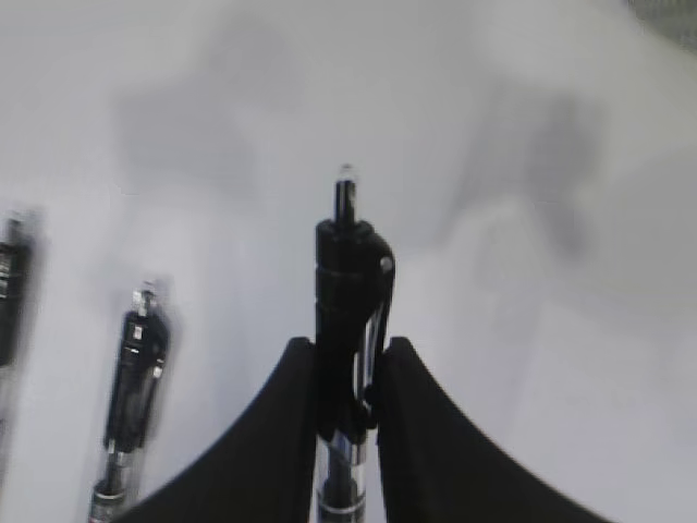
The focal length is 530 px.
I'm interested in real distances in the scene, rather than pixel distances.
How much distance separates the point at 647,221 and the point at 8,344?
0.22m

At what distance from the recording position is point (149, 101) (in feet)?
0.57

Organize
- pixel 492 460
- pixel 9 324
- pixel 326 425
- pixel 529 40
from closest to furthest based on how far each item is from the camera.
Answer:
pixel 492 460 → pixel 326 425 → pixel 529 40 → pixel 9 324

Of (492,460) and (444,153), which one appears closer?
(492,460)

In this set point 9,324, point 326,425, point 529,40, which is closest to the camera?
point 326,425

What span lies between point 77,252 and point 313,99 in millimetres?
97

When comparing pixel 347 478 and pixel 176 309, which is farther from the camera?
pixel 176 309

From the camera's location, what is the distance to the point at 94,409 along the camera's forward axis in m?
0.20

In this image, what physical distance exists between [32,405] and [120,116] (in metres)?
0.11

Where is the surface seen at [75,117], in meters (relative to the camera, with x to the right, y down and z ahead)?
(-0.090, -0.041, 0.176)

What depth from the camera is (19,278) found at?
182 millimetres

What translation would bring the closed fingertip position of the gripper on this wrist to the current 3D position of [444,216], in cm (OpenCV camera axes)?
(3.2, -3.4, 5.4)

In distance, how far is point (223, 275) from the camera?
18.4 centimetres

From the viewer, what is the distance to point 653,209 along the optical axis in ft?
0.56

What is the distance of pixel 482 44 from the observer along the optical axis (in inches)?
6.40

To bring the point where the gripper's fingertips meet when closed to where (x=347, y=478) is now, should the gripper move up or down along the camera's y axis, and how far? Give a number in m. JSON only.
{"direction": "down", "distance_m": 0.025}

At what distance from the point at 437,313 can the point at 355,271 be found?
0.08m

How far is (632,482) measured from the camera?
0.19 m

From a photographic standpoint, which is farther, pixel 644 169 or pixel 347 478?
pixel 644 169

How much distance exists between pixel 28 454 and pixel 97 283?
7.5cm

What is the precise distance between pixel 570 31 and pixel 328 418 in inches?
5.15

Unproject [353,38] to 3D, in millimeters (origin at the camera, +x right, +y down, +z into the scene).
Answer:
(1, -62, 165)

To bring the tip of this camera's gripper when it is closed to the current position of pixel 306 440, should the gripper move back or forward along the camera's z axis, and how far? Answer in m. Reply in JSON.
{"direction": "back", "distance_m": 0.036}

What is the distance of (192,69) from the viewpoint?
0.17 metres

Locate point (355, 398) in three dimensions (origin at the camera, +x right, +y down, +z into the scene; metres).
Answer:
(0.001, 0.032, 0.110)

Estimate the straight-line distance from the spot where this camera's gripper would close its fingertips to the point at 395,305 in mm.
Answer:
64

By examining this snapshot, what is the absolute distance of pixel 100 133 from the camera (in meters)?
0.18
